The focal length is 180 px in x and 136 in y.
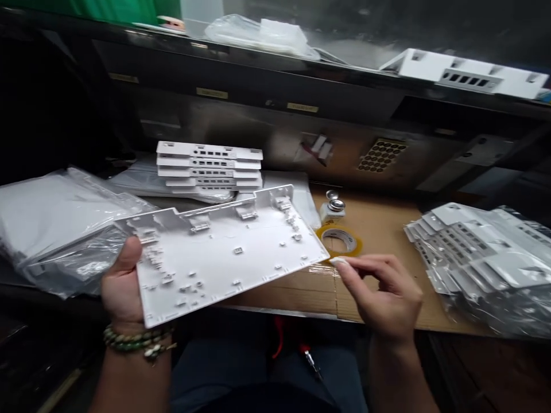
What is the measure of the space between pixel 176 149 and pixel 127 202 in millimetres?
176

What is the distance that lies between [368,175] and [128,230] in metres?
0.647

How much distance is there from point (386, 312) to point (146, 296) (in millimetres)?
260

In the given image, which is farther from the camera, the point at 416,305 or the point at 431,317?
the point at 431,317

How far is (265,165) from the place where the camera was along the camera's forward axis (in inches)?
24.99

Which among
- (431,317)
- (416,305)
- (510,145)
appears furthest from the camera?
(510,145)

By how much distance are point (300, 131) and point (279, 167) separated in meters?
0.160

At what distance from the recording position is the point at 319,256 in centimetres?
25.4

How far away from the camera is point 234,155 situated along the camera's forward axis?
0.444 metres

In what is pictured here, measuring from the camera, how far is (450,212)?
1.217 ft

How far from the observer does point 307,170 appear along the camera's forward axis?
0.615 m

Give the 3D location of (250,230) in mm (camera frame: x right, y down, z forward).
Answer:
(-35, 48, 268)

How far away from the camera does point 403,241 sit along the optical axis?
476 mm

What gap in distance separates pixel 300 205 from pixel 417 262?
14.22 inches

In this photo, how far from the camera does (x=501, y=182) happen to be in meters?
0.650

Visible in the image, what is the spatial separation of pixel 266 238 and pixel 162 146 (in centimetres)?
36.3

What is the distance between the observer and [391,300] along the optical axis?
180 millimetres

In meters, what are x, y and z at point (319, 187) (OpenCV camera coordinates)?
(0.173, -0.097, 0.690)

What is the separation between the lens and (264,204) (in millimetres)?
294

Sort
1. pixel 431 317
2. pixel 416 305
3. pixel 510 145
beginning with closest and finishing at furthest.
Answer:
pixel 416 305, pixel 431 317, pixel 510 145

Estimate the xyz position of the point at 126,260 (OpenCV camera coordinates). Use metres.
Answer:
(-0.167, 0.080, 0.216)

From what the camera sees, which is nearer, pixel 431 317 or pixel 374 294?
pixel 374 294
